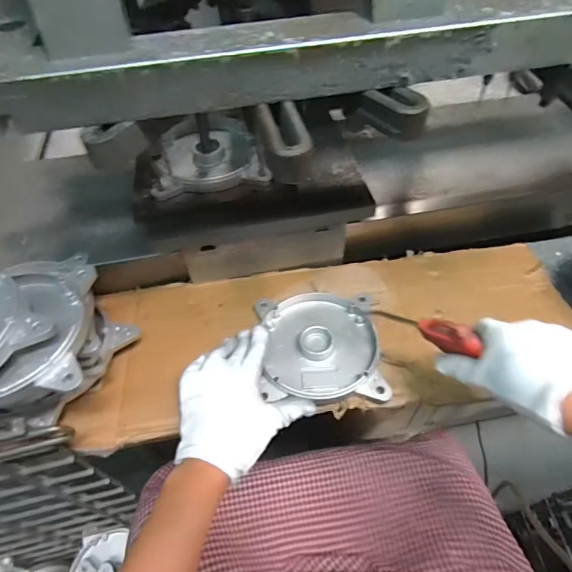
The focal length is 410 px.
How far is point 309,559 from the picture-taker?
0.520 metres

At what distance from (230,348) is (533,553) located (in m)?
0.788

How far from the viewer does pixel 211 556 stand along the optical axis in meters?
0.510

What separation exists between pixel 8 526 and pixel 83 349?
1.233 feet

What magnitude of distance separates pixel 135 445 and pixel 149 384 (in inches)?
2.69

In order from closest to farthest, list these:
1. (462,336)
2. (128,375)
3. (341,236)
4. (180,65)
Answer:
(180,65)
(462,336)
(128,375)
(341,236)

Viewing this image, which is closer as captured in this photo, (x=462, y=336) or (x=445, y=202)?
(x=462, y=336)

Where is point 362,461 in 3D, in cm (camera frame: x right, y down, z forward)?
(11.1, 25.5, 59.8)

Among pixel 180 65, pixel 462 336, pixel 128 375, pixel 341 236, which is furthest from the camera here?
pixel 341 236

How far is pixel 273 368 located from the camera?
0.464m

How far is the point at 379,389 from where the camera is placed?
0.443 m

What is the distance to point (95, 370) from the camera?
42.6cm

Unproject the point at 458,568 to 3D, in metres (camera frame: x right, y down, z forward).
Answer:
(0.188, 0.308, 0.450)

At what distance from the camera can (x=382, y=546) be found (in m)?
0.504

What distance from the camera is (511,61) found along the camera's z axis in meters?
0.332

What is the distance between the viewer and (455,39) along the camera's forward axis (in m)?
0.311

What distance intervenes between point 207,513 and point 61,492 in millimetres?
258

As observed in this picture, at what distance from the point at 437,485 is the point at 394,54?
509 mm

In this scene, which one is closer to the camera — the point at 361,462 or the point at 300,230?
the point at 300,230

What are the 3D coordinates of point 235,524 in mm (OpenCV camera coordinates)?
(-67, 317, 548)

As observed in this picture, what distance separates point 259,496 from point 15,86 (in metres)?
0.547

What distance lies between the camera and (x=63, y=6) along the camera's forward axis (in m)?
0.271

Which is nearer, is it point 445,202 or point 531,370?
point 531,370
